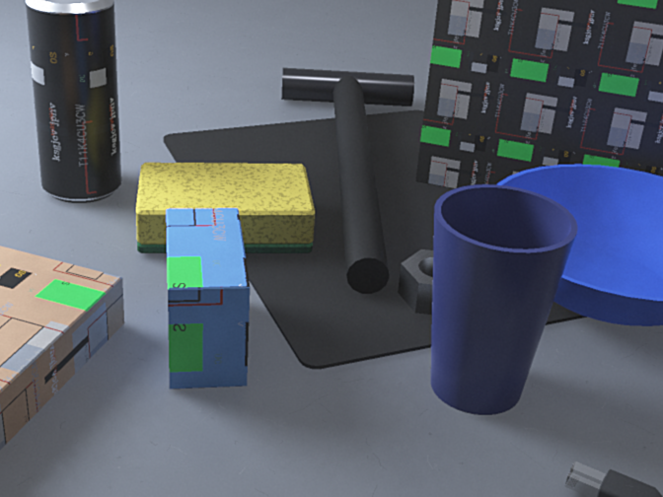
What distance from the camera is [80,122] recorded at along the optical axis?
62.6 cm

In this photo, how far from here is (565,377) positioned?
527mm

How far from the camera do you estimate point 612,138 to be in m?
0.658

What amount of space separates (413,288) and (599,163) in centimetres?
18.9

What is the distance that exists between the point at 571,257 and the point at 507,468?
0.666 ft

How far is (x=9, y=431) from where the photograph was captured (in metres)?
0.452

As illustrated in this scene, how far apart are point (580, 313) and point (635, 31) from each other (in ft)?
0.632

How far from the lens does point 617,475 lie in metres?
0.445

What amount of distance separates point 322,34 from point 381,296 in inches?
19.35

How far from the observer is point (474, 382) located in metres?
0.483

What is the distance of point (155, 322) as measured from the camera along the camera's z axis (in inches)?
21.44

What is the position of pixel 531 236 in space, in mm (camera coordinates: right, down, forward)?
(100, -6, 494)

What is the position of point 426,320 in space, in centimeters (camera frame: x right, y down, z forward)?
(5.4, 4.1, 56.0)

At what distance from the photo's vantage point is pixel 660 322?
538 millimetres

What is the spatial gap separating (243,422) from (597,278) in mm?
251

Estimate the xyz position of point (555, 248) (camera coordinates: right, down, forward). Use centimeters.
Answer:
(10.0, 0.0, 44.2)

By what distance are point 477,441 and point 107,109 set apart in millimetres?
321

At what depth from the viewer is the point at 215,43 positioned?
3.133 ft
